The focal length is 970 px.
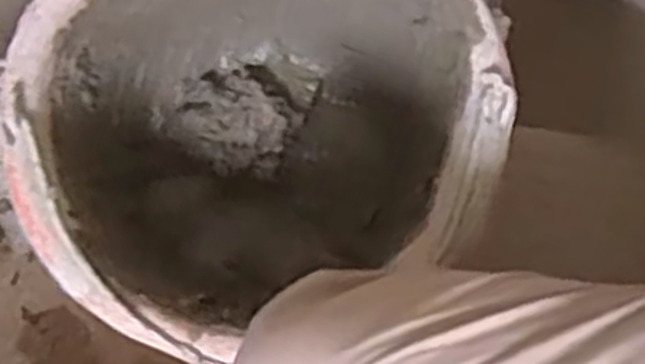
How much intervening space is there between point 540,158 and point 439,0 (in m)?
0.176

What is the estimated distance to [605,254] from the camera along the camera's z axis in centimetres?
61.8

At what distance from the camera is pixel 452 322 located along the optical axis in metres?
0.372

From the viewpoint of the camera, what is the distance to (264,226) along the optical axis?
0.616 metres

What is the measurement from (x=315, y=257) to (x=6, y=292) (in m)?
0.200

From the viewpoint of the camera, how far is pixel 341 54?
612 mm

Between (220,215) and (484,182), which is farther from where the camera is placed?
(220,215)

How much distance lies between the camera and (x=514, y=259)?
24.37 inches

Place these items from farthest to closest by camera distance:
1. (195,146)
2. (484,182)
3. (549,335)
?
(195,146), (484,182), (549,335)

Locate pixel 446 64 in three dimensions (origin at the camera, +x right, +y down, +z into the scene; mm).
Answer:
(66, -63, 519)

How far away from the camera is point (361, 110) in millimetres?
637

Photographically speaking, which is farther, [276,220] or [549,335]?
[276,220]

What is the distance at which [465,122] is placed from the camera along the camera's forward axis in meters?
0.497

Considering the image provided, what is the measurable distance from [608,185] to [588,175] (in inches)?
0.56

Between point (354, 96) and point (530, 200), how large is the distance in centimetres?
13.3

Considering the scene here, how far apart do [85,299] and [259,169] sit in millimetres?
183

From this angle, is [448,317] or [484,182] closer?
[448,317]

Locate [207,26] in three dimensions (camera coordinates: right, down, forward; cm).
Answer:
(-7.1, -9.5, 59.5)

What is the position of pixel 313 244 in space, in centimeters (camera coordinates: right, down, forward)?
(-0.6, 4.0, 61.2)

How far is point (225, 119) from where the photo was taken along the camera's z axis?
0.599 meters

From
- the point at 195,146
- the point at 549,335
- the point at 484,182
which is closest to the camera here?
the point at 549,335

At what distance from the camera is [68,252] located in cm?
46.5
